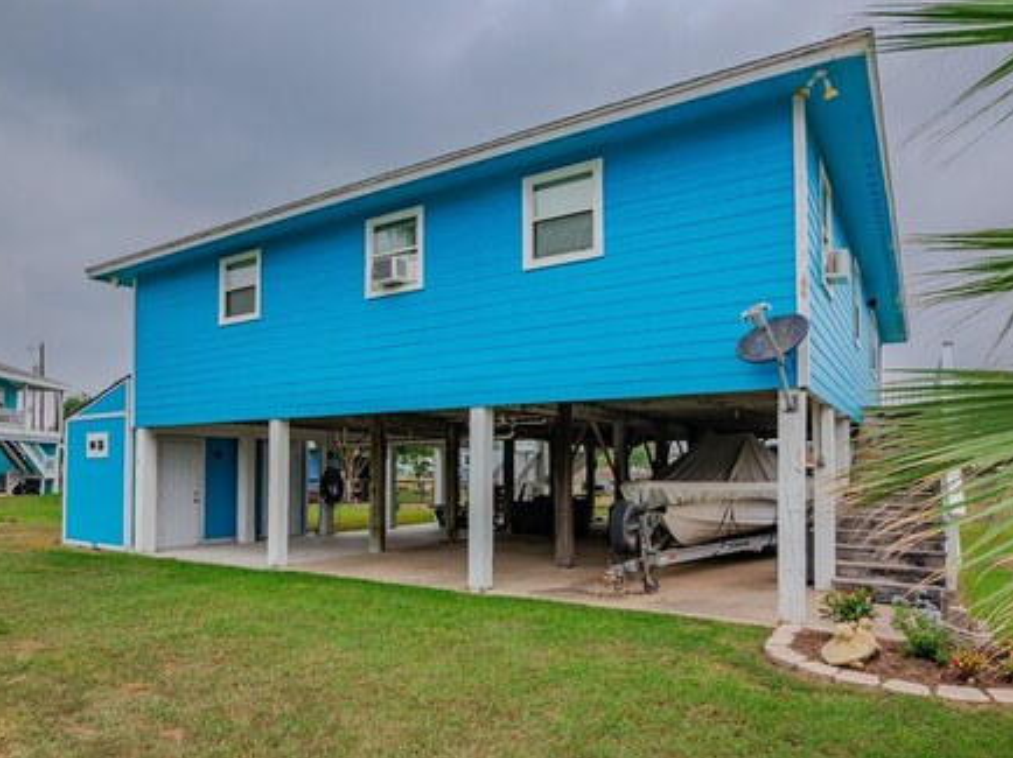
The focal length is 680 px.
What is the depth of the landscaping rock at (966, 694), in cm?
453.3
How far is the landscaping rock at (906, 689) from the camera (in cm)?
464.1
